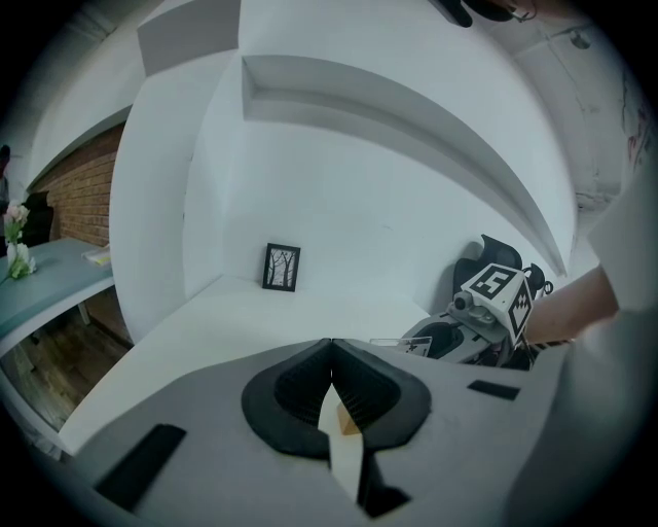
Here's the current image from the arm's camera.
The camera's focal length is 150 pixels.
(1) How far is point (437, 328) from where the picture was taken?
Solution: 18 cm
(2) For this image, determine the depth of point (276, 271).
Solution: 50 cm
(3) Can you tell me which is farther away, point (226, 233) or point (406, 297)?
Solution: point (406, 297)
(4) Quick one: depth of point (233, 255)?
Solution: 49 cm
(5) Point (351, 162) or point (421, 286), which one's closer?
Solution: point (351, 162)
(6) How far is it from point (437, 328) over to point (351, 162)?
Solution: 52 cm
